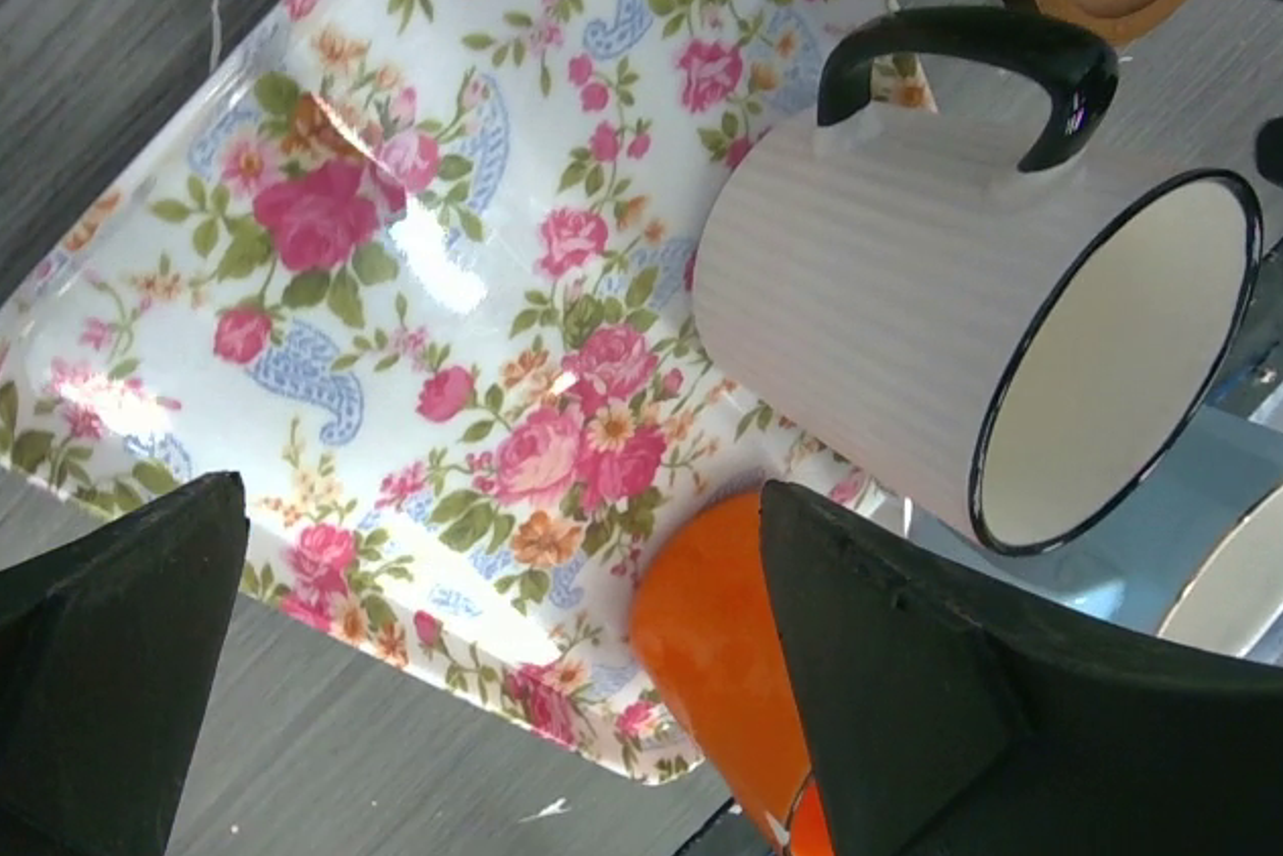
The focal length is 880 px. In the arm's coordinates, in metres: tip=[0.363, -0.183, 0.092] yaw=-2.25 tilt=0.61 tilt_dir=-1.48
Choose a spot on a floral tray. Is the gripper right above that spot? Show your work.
Floral tray: at (354, 308)
Going straight down, the gripper lands at: (366, 341)
Offset right in the picture ≈ -0.002 m
Offset up in the picture ≈ 0.009 m
Picture right, in the arm's axes = (cos(yaw), sin(yaw)) = (cos(-2.25), sin(-2.25)) = (-0.628, -0.778)
Picture up, in the arm's axes = (-sin(yaw), cos(yaw)) = (0.778, -0.628)
Move = offset right × picture right + offset up × picture up = -0.002 × (-0.628, -0.778) + 0.009 × (0.778, -0.628) = (0.008, -0.004) m
Goal = tip + move = (0.363, -0.183) + (0.008, -0.004) = (0.371, -0.187) m
Distance to move = √(0.008² + (-0.004)²) = 0.009 m
Lined up (within 0.02 m)? 0.009 < 0.02, so yes
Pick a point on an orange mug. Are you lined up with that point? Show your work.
Orange mug: at (708, 649)
Going straight down, the gripper lands at: (366, 341)
Offset right in the picture ≈ 0.086 m
Offset up in the picture ≈ -0.104 m
Picture right, in the arm's axes = (cos(yaw), sin(yaw)) = (cos(-2.25), sin(-2.25)) = (-0.628, -0.778)
Picture up, in the arm's axes = (-sin(yaw), cos(yaw)) = (0.778, -0.628)
Move = offset right × picture right + offset up × picture up = 0.086 × (-0.628, -0.778) + (-0.104) × (0.778, -0.628) = (-0.135, -0.002) m
Goal = tip + move = (0.363, -0.183) + (-0.135, -0.002) = (0.228, -0.185) m
Distance to move = √((-0.135)² + (-0.002)²) = 0.135 m
Lined up (within 0.02 m)? 0.135 ≥ 0.02, so no
